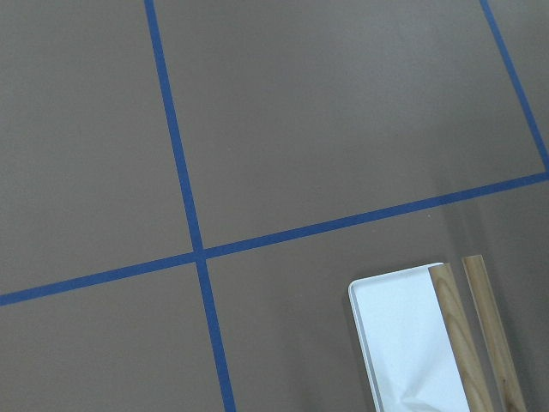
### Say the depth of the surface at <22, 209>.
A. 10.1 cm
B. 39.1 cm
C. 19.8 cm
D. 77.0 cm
B

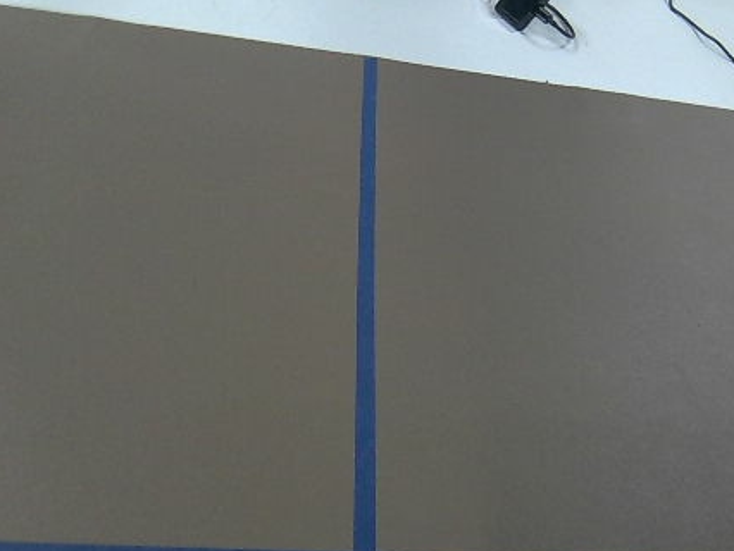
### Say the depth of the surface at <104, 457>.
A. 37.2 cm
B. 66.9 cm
A

